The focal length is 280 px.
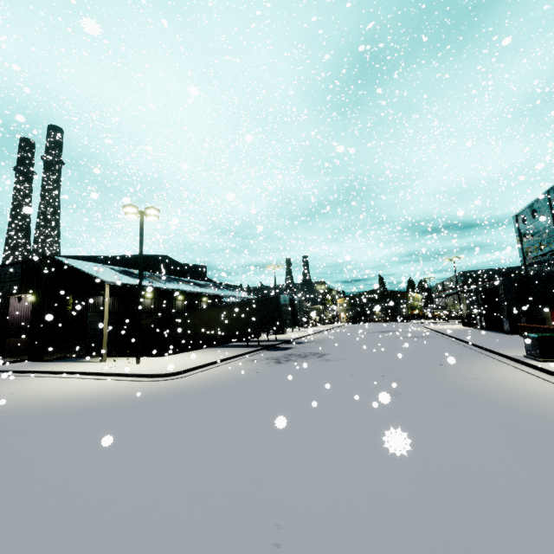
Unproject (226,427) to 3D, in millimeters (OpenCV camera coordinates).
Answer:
(-1273, 3776, 6965)

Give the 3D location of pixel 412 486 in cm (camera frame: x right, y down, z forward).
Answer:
(208, 321, 425)

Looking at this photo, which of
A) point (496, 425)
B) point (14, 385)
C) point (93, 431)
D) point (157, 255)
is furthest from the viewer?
point (157, 255)

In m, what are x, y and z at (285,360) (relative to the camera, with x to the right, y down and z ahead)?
(0.52, 5.24, 17.38)

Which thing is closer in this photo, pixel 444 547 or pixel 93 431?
pixel 444 547

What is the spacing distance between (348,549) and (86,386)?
13402 millimetres

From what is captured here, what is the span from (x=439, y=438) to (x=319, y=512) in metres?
3.50

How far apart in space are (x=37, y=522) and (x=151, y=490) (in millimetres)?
1445

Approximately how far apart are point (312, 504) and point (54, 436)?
22.1 ft

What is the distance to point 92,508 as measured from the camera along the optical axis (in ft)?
13.4

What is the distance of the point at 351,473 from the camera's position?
467 cm

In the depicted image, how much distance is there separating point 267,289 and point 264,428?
60611 millimetres

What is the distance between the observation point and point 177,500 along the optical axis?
4.17 meters

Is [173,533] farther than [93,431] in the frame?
No

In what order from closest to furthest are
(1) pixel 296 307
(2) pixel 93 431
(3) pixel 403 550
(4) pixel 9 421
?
(3) pixel 403 550 → (2) pixel 93 431 → (4) pixel 9 421 → (1) pixel 296 307

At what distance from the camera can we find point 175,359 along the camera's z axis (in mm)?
18203

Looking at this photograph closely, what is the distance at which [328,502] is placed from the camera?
3.96 metres

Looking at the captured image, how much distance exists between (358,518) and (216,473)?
2459 millimetres

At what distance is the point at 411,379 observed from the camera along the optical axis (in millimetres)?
10961

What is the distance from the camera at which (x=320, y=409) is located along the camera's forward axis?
7.92 m

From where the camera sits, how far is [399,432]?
1420 mm

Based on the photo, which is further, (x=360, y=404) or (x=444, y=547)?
(x=360, y=404)

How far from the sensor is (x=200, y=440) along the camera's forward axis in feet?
20.6
